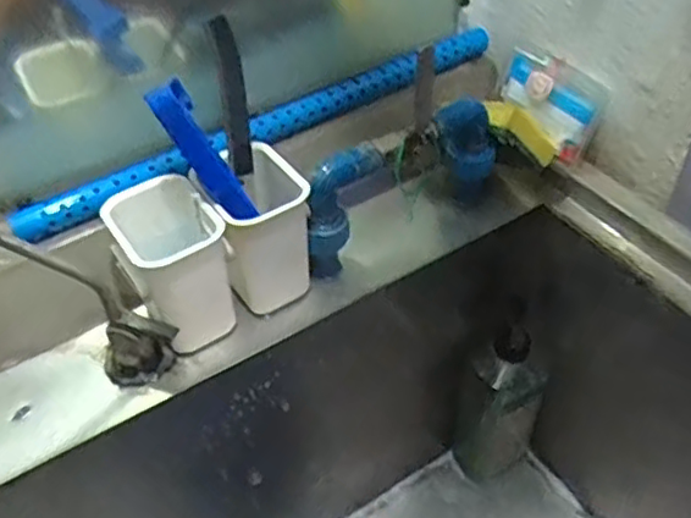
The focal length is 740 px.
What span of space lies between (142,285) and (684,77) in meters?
0.456

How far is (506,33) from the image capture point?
28.56 inches

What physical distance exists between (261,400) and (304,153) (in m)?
0.303

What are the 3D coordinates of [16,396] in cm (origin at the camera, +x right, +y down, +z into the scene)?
(-25.6, 10.7, 57.6)

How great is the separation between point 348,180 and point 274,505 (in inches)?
18.82

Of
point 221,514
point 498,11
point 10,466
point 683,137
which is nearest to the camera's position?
point 10,466

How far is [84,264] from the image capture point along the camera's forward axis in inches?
23.59

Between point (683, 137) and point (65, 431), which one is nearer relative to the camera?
point (65, 431)

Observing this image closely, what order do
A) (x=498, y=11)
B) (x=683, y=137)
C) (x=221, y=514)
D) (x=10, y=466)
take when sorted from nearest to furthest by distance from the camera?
(x=10, y=466) < (x=683, y=137) < (x=498, y=11) < (x=221, y=514)

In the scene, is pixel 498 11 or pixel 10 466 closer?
pixel 10 466

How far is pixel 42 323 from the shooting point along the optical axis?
59.2 centimetres

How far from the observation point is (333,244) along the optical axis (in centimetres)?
62.6

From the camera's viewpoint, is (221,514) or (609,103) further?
(221,514)

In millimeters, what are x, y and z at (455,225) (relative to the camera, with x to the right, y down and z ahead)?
(104, -32, 699)

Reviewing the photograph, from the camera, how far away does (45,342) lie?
597 mm

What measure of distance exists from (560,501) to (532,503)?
0.110 ft

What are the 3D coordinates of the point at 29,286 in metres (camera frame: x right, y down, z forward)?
(-0.248, 0.022, 0.582)

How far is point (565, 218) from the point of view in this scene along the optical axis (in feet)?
2.257

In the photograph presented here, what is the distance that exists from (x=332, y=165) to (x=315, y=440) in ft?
1.522

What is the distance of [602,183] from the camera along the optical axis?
27.05 inches

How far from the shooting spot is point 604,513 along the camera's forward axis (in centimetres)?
86.9

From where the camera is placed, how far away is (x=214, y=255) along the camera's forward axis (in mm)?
561

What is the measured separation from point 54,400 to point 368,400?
46.7 centimetres
